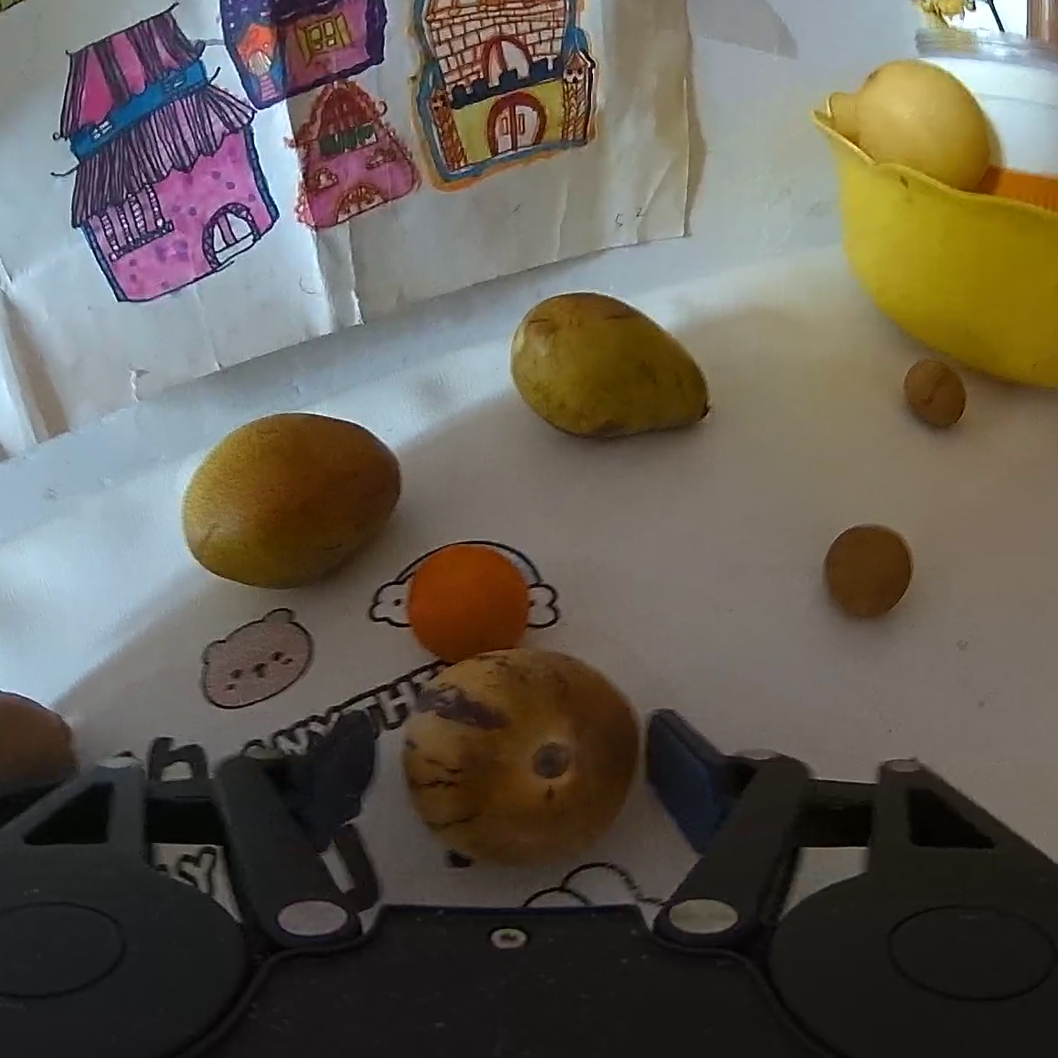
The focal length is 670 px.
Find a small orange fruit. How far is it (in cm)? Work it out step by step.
Location: (468, 601)
Edge pixels: (408, 615), (526, 585)
Apparent span = sqrt((526 - 408)^2 + (615 - 585)^2) = 122 px
True span ≈ 3.4 cm
Distance from the camera = focal length * true span / apparent span = 670 * 3.4 / 122 = 18.7 cm
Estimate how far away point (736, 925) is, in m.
0.055
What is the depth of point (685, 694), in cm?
17.5
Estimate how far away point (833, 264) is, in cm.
32.7
